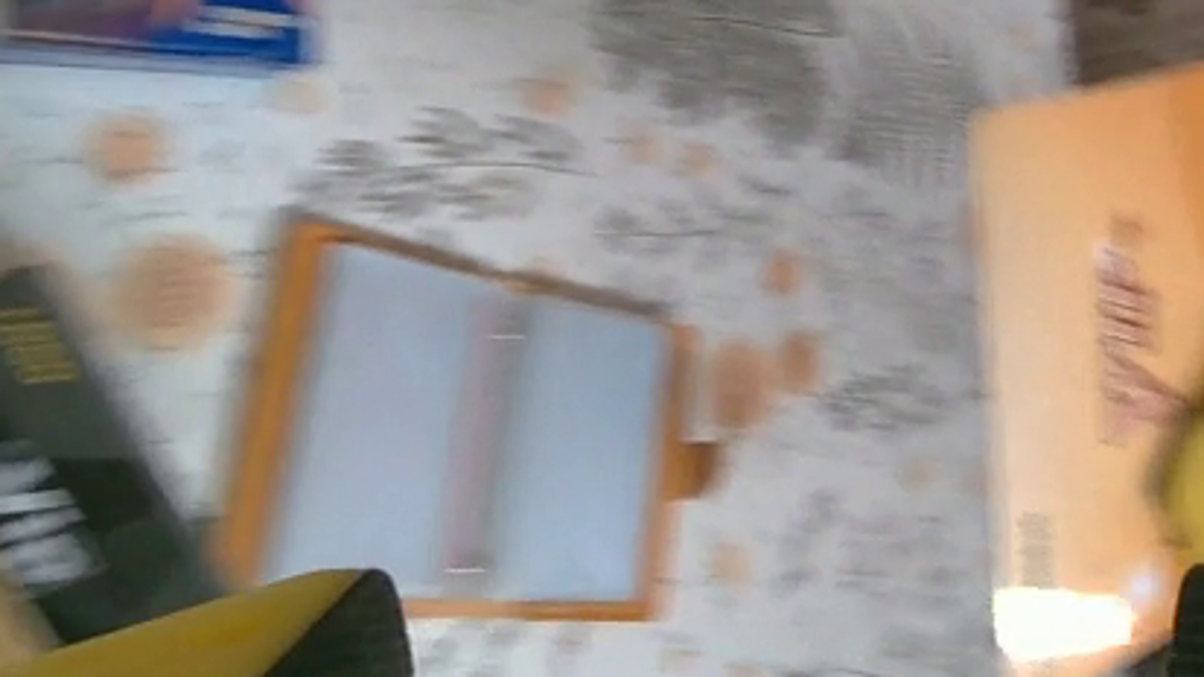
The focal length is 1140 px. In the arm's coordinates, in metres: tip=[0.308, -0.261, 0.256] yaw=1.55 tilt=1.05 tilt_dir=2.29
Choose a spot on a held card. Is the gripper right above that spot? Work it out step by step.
Held card: at (1109, 348)
Where the gripper would land: (2, 512)
Error right in the image ≈ 0.075 m
Error up in the image ≈ 0.025 m
Image right, in the arm's axes = (cos(yaw), sin(yaw)) = (cos(1.55), sin(1.55)) = (0.021, 1.000)
Image up, in the arm's axes = (-sin(yaw), cos(yaw)) = (-1.000, 0.021)
Move = error right * image right + error up * image up = 0.075 * (0.021, 1.000) + 0.025 * (-1.000, 0.021) = (-0.023, 0.076) m
Goal = tip + move = (0.308, -0.261) + (-0.023, 0.076) = (0.285, -0.185) m
Distance to move = sqrt((-0.023)^2 + 0.076^2) = 0.079 m
Lined up (within 0.02 m)? 0.079 >= 0.02, so no
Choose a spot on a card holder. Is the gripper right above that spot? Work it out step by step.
Card holder: at (467, 421)
Where the gripper would land: (2, 512)
Error right in the image ≈ 0.136 m
Error up in the image ≈ 0.014 m
Image right, in the arm's axes = (cos(yaw), sin(yaw)) = (cos(1.55), sin(1.55)) = (0.021, 1.000)
Image up, in the arm's axes = (-sin(yaw), cos(yaw)) = (-1.000, 0.021)
Move = error right * image right + error up * image up = 0.136 * (0.021, 1.000) + 0.014 * (-1.000, 0.021) = (-0.011, 0.136) m
Goal = tip + move = (0.308, -0.261) + (-0.011, 0.136) = (0.297, -0.125) m
Distance to move = sqrt((-0.011)^2 + 0.136^2) = 0.136 m
Lined up (within 0.02 m)? 0.136 >= 0.02, so no
